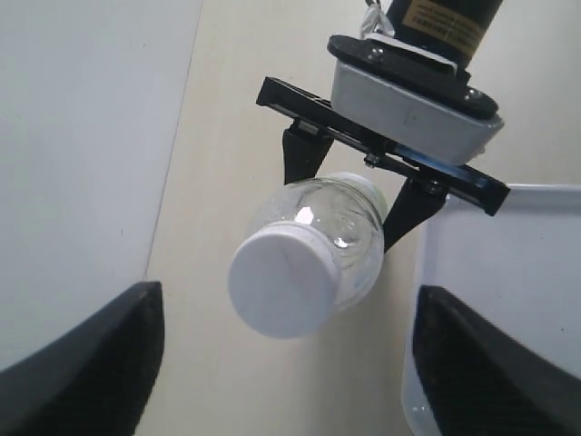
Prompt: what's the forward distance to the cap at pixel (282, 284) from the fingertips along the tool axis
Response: 2.8cm forward.

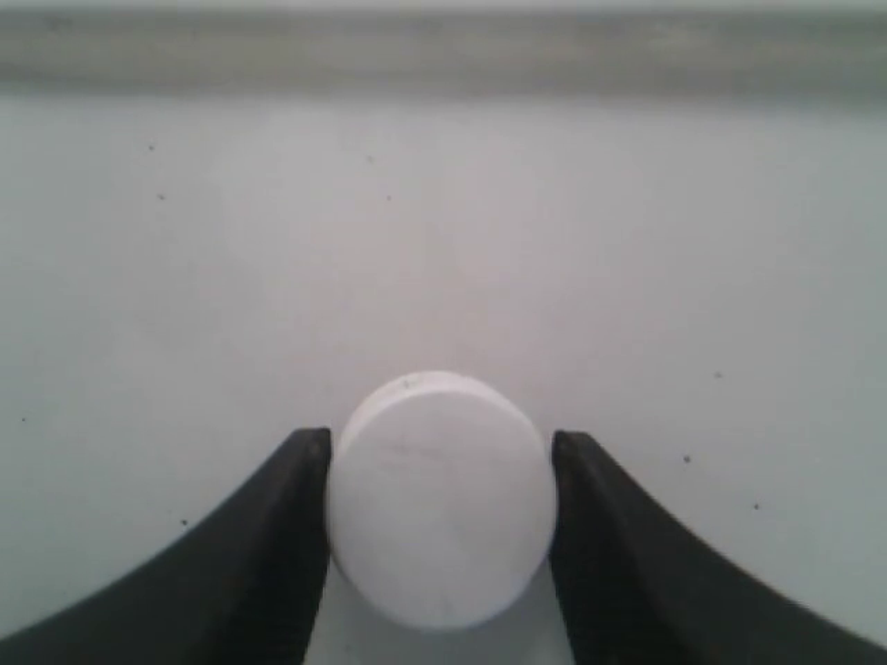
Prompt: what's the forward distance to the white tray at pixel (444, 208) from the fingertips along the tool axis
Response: 3.9cm forward.

